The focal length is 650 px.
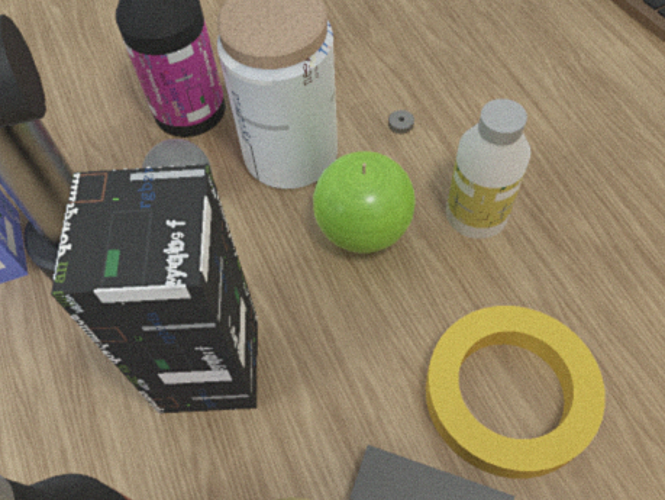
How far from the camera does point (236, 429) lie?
448 mm

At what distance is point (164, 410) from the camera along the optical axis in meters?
0.450

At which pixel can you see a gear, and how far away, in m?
(400, 122), 0.579 m

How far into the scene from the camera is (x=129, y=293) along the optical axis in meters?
0.299

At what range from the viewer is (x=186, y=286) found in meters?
0.296

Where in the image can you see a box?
(161, 286)

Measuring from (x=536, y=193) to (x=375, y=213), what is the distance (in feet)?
0.527

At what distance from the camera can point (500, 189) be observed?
1.529 feet

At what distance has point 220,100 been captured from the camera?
0.587 meters

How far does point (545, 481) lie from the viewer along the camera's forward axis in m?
0.424

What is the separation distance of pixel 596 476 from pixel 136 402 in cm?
31.9

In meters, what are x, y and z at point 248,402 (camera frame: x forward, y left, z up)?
(0.442, 0.058, -0.105)

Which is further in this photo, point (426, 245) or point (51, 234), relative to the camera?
point (426, 245)

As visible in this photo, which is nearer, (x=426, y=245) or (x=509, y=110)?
(x=509, y=110)

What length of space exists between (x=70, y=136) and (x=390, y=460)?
16.13 inches

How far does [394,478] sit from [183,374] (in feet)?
0.490

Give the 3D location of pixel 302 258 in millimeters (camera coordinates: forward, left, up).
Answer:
(519, 24, -7)

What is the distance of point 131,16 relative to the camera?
490mm
